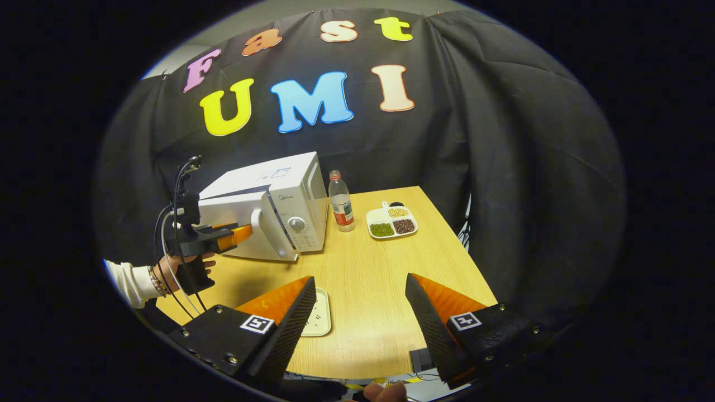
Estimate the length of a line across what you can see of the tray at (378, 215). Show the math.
Physical span: about 15.8 cm
Edge pixels: (367, 223), (412, 215)
Apparent span = sqrt((412 - 367)^2 + (223 - 215)^2) = 46 px
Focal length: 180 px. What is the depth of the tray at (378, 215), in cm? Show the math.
Depth = focal length * physical span / apparent span = 180 * 15.8 / 46 = 61.8 cm
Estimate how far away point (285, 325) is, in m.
0.071
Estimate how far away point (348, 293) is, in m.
0.385
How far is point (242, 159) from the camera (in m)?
0.684
